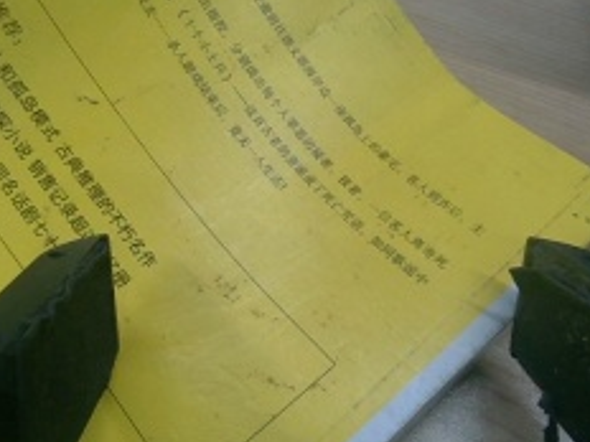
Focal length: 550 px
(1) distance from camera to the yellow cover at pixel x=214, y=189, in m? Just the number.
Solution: 0.108
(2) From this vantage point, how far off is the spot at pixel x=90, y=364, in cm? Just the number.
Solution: 7.6
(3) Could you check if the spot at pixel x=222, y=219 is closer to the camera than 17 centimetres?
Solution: yes
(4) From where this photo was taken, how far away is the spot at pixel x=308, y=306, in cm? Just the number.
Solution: 9.4
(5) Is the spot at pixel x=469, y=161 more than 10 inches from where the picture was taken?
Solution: no
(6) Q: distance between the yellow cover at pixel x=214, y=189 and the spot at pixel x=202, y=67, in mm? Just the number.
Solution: 42
